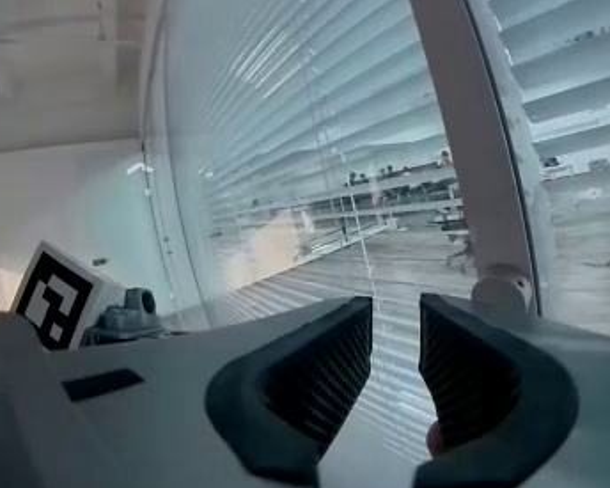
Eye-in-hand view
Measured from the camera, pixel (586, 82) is 6.9 cm away.
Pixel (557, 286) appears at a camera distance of 12.1 cm.
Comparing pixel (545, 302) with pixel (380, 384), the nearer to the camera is pixel (545, 302).
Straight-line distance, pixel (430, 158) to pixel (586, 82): 11.4 cm.
